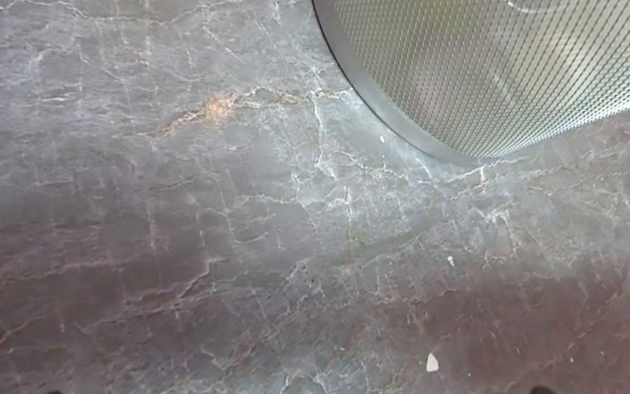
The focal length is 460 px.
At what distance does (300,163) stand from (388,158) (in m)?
0.07

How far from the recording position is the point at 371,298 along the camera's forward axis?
9.83 inches

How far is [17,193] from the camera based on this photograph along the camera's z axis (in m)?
0.17

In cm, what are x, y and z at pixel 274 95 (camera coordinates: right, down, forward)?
(-2.3, -5.3, 25.2)

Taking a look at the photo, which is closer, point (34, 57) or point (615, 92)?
point (34, 57)

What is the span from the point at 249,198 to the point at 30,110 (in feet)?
0.33

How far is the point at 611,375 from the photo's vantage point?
1.122 ft

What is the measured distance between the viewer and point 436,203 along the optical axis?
0.976 ft

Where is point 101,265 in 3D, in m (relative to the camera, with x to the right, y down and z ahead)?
(-0.085, 0.025, 0.183)

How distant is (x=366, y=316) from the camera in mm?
244

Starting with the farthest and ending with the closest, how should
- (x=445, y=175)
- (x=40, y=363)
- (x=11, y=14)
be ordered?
(x=445, y=175) > (x=11, y=14) > (x=40, y=363)

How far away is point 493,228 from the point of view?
1.052 feet

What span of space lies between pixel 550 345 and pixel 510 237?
6.7 cm

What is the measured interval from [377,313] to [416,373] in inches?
1.40

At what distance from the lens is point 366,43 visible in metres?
0.27

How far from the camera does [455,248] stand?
0.29 meters

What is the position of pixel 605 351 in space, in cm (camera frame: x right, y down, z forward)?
(20.5, 10.0, 34.8)

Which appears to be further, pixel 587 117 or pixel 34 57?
pixel 587 117

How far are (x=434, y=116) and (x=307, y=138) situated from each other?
78 millimetres

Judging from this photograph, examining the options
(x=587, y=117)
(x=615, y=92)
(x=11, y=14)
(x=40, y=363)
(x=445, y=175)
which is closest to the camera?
(x=40, y=363)

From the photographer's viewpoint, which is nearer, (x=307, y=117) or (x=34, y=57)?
(x=34, y=57)

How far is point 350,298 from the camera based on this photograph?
242 mm

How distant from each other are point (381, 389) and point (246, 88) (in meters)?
0.16
